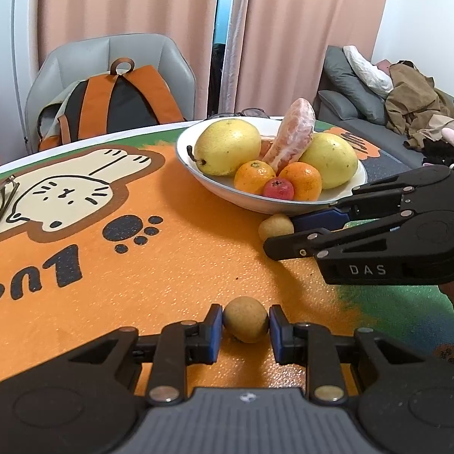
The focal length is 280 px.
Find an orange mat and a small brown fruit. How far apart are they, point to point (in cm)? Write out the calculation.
Orange mat: at (174, 265), depth ≈ 20.4 cm
Small brown fruit: at (245, 319), depth ≈ 14.4 cm
Difference in the image plane ≈ 5.9 cm
Depth difference = 20.4 - 14.4 = 6.0 cm
Straight-line distance = √(difference in the image plane² + depth difference²) = √(5.9² + 6.0²) = 8.4 cm
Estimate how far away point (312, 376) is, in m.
0.067
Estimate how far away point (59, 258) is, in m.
0.190
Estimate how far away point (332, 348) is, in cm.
8.4
